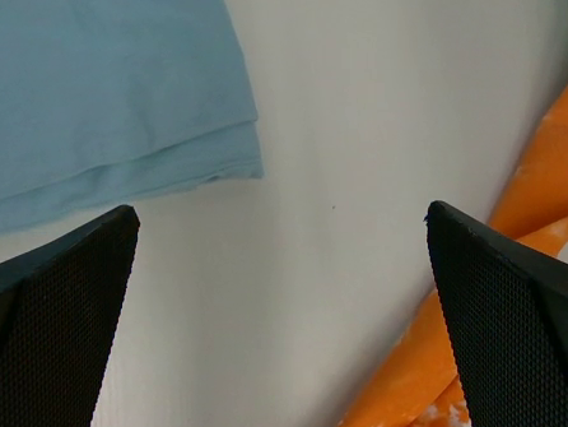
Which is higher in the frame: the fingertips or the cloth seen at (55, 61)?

the cloth seen at (55, 61)

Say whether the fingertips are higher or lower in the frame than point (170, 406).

higher

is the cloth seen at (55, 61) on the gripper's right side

nope

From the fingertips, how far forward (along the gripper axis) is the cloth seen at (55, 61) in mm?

approx. 219 millimeters

